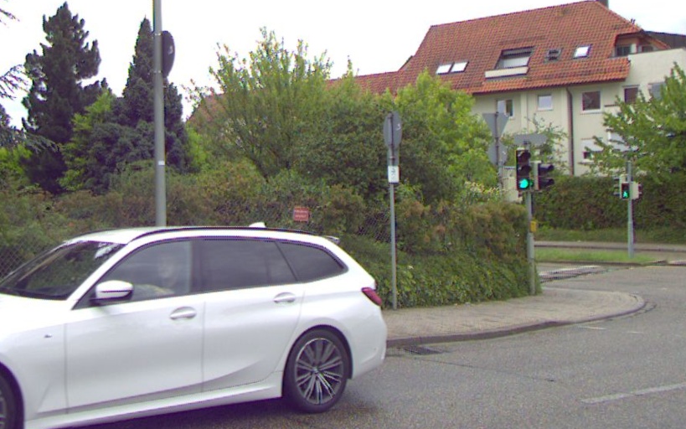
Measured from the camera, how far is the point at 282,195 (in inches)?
575

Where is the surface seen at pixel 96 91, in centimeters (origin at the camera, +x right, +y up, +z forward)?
(-716, 346, 2320)

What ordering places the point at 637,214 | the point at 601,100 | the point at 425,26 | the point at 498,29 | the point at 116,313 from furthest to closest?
the point at 425,26 → the point at 498,29 → the point at 601,100 → the point at 637,214 → the point at 116,313

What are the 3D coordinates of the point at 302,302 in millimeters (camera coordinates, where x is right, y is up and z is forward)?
(-334, -659, 6567)

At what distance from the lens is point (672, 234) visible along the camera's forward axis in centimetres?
4288

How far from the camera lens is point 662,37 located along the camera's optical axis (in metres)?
57.9

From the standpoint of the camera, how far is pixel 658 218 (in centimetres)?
4370

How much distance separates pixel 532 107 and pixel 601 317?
4185cm

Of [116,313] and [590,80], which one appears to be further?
[590,80]

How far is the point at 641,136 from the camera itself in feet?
148

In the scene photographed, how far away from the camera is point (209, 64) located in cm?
1917

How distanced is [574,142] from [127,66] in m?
36.8

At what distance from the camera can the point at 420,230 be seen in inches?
578

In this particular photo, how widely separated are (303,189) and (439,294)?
10.3 feet

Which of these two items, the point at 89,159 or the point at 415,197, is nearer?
the point at 415,197

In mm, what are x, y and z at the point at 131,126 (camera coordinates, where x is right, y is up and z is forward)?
(-5546, 2223, 21048)

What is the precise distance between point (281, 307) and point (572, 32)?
52432mm

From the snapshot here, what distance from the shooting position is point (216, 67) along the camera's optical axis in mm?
18322

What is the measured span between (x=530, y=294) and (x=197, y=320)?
1159cm

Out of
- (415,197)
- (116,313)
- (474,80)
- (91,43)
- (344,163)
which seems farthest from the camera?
(474,80)

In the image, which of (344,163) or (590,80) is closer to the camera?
(344,163)

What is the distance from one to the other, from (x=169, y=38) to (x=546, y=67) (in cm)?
4567

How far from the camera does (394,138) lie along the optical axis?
16.3 m
